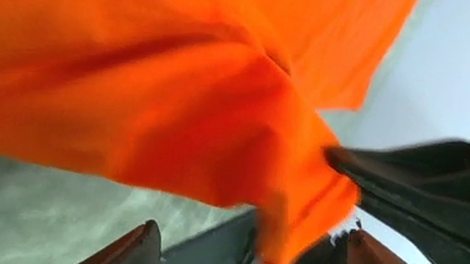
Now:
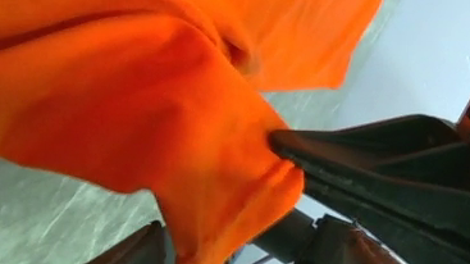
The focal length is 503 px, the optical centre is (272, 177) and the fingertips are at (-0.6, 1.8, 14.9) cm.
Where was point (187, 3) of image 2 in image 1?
[246, 28]
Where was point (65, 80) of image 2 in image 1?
[165, 97]
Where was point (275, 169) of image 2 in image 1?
[334, 183]
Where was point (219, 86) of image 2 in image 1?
[293, 109]
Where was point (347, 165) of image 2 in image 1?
[396, 182]
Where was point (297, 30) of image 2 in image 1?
[326, 53]
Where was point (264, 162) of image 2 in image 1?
[325, 176]
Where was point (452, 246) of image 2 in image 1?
out of view
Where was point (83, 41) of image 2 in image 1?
[176, 63]
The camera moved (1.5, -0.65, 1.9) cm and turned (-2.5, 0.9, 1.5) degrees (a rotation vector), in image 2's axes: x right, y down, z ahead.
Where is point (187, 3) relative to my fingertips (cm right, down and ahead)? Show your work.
Match in image 1: (246, 28)
Lens distortion: small
Corrected for the turn = (246, 28) rotated by (2.5, -0.9, -1.5) degrees = (233, 4)
Disparity in x = 233 − 187 = 46 px
Pixels from centre = 233 − 272 = -39 px
Depth = (focal length × move right − pixels from centre × move ahead) / disparity = (503 × 1.5 − (-39) × 1.9) / 46 = (754.5 − (-74.1)) / 46 = 828.6 / 46 = 18.0 cm
Right of the camera = (x − centre x) × depth / focal length = (187 − 272) × 18.0 / 503 = -3.0 cm
Down from the camera = (y − centre y) × depth / focal length = (3 − 177) × 18.0 / 503 = -6.2 cm
Offset = (right, down, depth) − fingertips = (-3.0, -6.2, 18.0) − (-0.6, 1.8, 14.9) = (-2.4, -8.0, 3.1) cm
If I closed now, would that point be between the fingertips? no
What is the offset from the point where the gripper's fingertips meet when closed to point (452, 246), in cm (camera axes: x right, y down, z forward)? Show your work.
Match in image 1: out of view, so can't triangulate
Depth by eye ≈ 17.1 cm
Right of the camera = (x − centre x) × depth / focal length = (452 − 272) × 17.1 / 503 = 6.1 cm
Down from the camera = (y − centre y) × depth / focal length = (246 − 177) × 17.1 / 503 = 2.3 cm
Offset = (right, down, depth) − fingertips = (6.1, 2.3, 17.1) − (-0.6, 1.8, 14.9) = (6.7, 0.5, 2.2) cm
If I closed now, would that point be between the fingertips? no
